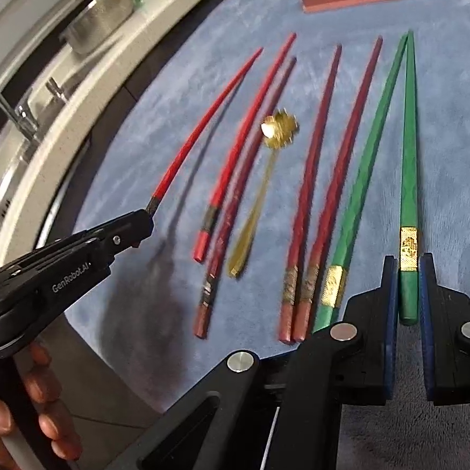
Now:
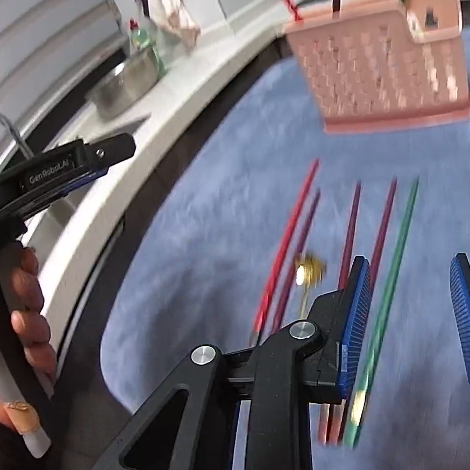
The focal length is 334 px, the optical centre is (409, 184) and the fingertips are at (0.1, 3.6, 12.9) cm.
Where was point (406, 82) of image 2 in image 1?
out of view
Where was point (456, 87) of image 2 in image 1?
out of view
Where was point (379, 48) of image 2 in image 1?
out of view
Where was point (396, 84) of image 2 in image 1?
out of view
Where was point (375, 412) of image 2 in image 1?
[357, 287]
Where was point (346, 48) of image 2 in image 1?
out of view
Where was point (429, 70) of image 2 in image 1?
out of view
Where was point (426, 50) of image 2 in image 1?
out of view
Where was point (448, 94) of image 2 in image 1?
out of view
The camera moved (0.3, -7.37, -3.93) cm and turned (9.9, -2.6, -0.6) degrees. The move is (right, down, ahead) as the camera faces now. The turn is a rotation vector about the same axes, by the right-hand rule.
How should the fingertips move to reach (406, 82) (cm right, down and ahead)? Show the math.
In image 1: out of view, so can't triangulate
Depth by eye ≈ 34.3 cm
Right of the camera ≈ -0.4 cm
Down from the camera ≈ -10.9 cm
Offset = (right, down, depth) - fingertips = (-0.4, -10.9, 34.3) - (0.1, 3.6, 12.9) = (-0.5, -14.5, 21.4) cm
Would closing now pinch that exact spot? no
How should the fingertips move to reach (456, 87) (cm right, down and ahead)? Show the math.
In image 1: out of view, so can't triangulate
Depth by eye ≈ 34.9 cm
Right of the camera ≈ 5.1 cm
Down from the camera ≈ -10.5 cm
Offset = (right, down, depth) - fingertips = (5.1, -10.5, 34.9) - (0.1, 3.6, 12.9) = (5.0, -14.1, 22.0) cm
Would closing now pinch that exact spot? no
